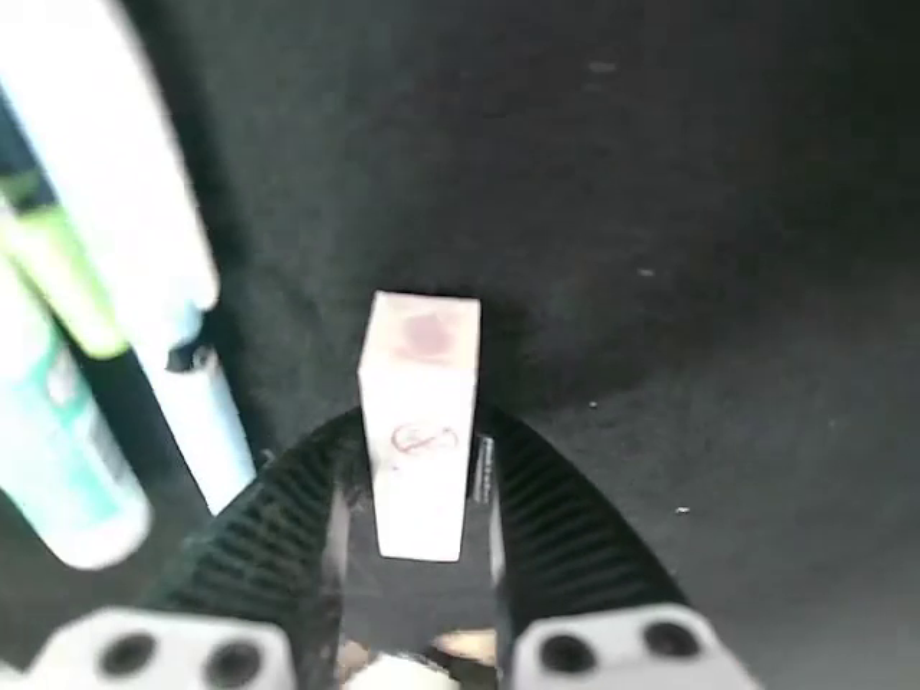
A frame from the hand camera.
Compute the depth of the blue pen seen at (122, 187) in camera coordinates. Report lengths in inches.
3.3 inches.

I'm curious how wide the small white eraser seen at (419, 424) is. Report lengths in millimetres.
18 millimetres.

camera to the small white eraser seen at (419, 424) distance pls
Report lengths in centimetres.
10.8 centimetres.

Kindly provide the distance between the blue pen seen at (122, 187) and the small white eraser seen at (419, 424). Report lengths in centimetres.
5.5 centimetres.

